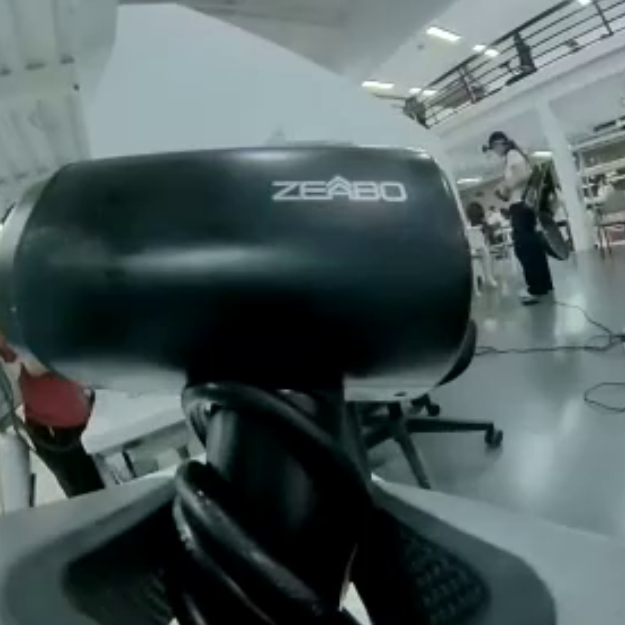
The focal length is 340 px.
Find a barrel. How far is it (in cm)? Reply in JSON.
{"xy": [234, 270], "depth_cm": 8.3}
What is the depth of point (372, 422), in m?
1.249
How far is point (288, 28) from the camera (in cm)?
446.1
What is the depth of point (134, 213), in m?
0.087
